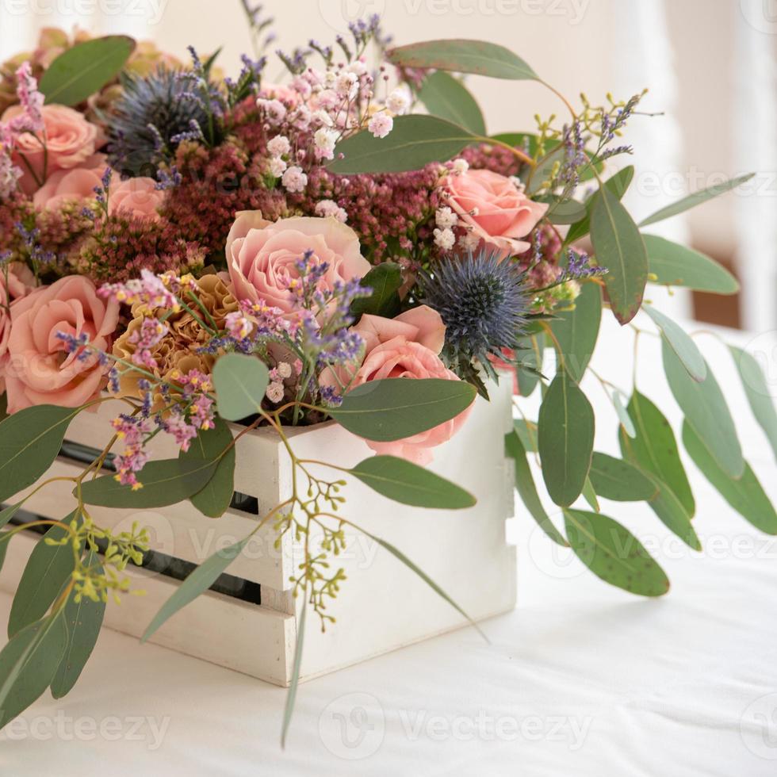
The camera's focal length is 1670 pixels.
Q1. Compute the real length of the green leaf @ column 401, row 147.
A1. Roughly 60 millimetres at its longest.

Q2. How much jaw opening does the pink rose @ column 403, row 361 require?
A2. 57 millimetres

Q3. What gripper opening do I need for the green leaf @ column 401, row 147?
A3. It measures about 21 millimetres.

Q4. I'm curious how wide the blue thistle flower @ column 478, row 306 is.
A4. Best guess: 49 millimetres.

